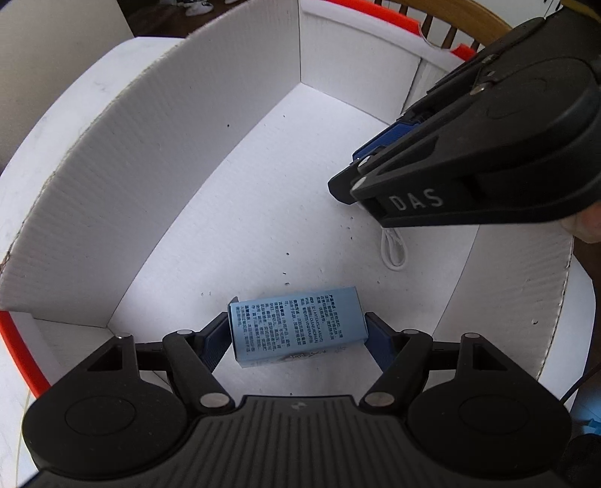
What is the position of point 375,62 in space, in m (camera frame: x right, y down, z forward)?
(0.058, -0.139, 0.170)

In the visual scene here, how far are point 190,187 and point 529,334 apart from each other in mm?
226

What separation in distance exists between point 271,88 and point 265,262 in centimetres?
14.5

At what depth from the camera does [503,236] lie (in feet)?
0.489

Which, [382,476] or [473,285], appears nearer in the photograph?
[382,476]

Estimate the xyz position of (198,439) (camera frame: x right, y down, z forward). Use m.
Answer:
(-0.020, 0.039, 0.045)

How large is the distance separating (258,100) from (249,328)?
176 millimetres

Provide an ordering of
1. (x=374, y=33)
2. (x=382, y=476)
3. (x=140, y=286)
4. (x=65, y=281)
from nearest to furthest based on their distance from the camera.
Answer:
(x=382, y=476) < (x=65, y=281) < (x=374, y=33) < (x=140, y=286)

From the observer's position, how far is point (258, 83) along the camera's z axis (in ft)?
0.617

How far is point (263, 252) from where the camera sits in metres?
0.193

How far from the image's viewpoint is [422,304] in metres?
0.181

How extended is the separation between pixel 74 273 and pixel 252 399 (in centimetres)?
13.9

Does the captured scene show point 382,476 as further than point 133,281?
No

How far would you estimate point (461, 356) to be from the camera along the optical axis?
74 millimetres

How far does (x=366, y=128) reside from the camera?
0.222 metres

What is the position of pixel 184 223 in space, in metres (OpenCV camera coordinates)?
(-0.085, -0.019, 0.199)

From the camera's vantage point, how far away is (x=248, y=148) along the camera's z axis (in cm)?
21.6

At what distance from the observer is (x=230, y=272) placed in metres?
0.189

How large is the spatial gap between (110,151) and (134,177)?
0.027m

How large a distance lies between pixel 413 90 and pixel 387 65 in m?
0.027

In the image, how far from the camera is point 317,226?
0.198 metres

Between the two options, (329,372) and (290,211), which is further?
(290,211)

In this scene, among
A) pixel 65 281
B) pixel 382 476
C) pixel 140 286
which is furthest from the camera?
pixel 140 286
